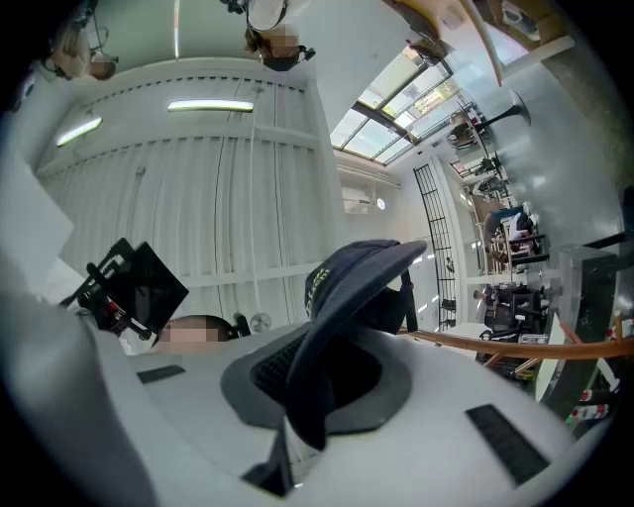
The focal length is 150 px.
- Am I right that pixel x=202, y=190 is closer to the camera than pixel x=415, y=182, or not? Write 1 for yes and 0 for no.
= 1
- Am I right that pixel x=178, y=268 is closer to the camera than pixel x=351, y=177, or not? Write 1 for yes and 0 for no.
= 1
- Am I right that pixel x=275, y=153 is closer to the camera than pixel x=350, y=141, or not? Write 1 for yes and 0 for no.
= 1
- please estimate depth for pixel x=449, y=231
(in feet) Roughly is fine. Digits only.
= 16
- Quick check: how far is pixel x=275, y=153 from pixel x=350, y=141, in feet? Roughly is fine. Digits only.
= 14
